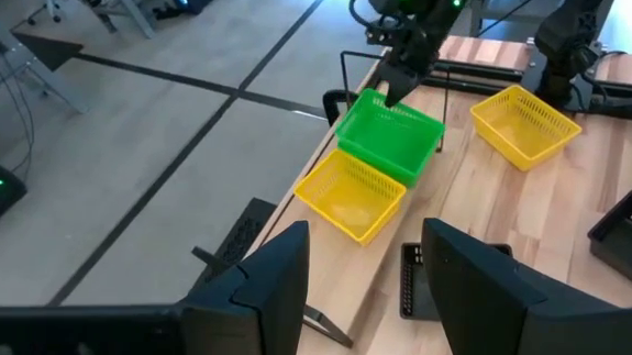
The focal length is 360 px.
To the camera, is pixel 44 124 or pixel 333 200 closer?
pixel 333 200

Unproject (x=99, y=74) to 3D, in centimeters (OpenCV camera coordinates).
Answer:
(-181.7, -87.0, 304.6)

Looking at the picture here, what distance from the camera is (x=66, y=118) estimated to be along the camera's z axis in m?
2.747

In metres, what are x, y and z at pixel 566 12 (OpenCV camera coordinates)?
(0.414, -0.272, 0.560)

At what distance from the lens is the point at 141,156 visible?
7.449 ft

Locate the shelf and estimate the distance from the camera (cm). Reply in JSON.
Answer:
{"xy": [389, 248], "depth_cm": 56.7}

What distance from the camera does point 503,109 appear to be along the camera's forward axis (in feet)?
2.249

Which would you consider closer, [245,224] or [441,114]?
[441,114]

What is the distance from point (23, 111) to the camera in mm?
2904

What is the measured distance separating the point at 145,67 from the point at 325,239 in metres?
2.923

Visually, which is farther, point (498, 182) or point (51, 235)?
point (51, 235)

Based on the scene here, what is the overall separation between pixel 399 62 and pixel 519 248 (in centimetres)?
34.5

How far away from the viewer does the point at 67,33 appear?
12.120 feet

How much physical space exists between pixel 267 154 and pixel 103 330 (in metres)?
2.008

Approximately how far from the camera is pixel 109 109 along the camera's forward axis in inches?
105.78

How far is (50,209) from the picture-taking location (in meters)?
2.192

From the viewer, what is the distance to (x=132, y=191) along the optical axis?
2105 mm

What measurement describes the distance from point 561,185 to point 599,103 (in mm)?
200
